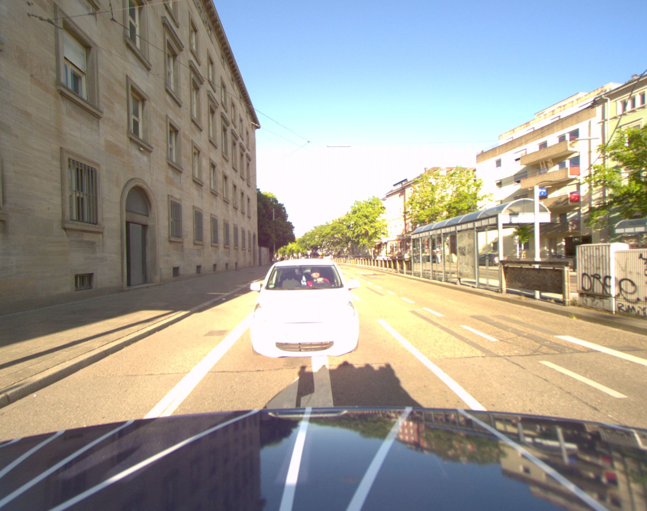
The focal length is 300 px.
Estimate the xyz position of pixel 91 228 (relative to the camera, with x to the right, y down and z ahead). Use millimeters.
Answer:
(-8027, -938, 9766)

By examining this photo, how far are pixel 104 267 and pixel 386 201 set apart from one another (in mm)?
67685

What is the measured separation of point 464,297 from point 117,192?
44.2 feet

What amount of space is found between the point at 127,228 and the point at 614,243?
39067 mm

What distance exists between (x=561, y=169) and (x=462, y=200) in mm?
14976

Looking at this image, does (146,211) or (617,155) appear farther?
(617,155)

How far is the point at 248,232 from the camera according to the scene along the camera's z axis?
114 feet

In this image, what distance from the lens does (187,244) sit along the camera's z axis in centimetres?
1748

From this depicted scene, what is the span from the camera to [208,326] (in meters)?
7.25

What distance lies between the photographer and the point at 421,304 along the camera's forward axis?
947 centimetres

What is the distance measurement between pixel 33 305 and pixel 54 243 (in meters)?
1.82

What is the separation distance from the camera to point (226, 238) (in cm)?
2546

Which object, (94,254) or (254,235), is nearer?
(94,254)

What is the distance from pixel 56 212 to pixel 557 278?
13744 mm

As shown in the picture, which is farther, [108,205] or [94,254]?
[108,205]

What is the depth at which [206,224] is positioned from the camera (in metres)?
20.7

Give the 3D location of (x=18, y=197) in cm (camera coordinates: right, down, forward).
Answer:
(-782, -149, 716)

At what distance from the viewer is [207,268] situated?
2071 centimetres

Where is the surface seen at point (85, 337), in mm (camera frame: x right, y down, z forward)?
(-4892, 1683, 5792)

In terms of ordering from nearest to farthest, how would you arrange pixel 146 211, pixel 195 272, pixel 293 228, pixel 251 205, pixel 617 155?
pixel 146 211 < pixel 195 272 < pixel 617 155 < pixel 251 205 < pixel 293 228

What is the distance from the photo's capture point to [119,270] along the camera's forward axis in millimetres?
11099

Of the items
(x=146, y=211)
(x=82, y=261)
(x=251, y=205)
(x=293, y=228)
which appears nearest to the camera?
(x=82, y=261)

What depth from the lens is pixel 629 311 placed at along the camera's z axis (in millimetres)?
6068
